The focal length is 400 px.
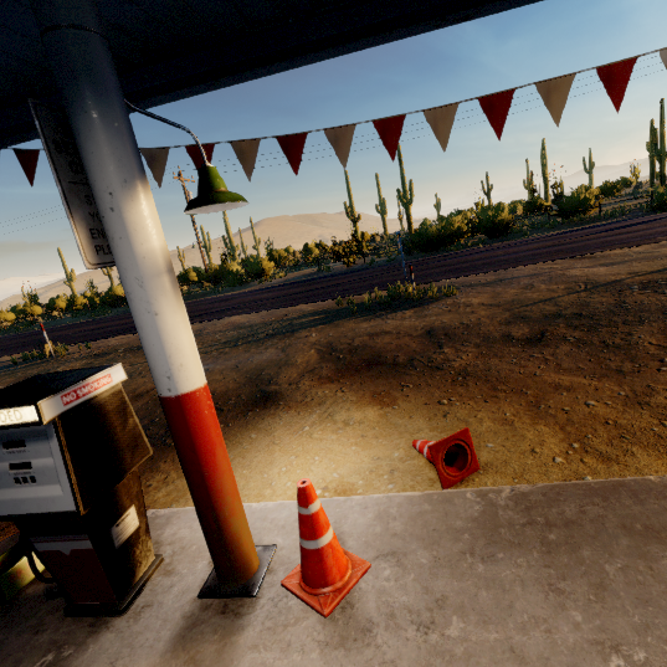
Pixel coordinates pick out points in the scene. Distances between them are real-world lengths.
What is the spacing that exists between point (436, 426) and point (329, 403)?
64.0 inches

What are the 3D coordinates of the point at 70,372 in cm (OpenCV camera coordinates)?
(-177, 26, 280)

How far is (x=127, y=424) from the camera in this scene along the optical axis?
9.05 feet

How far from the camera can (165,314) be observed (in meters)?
2.25

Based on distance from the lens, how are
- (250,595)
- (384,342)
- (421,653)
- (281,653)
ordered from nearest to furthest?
(421,653)
(281,653)
(250,595)
(384,342)

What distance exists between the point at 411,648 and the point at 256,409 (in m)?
4.16

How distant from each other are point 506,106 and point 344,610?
4.20 m

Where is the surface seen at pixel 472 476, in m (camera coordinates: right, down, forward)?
(1.24, 1.27, 3.46)

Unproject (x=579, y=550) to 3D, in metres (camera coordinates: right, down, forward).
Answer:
(1.50, 1.32, 2.33)

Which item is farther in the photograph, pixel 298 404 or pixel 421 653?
pixel 298 404

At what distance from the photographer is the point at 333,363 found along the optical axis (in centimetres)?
709

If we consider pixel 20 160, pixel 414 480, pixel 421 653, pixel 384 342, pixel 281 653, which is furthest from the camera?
pixel 384 342

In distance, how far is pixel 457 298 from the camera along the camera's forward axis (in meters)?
9.46

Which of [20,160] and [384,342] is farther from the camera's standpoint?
[384,342]

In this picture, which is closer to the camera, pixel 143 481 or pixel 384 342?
pixel 143 481

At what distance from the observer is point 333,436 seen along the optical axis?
464 centimetres

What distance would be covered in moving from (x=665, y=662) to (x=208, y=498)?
2.43 metres

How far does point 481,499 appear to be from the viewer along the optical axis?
2927 mm

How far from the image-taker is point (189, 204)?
305 cm

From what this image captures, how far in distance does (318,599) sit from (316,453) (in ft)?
6.59

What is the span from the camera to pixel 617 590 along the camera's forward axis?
205cm

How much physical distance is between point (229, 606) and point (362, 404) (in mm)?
2986

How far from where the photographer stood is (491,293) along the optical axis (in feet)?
30.6
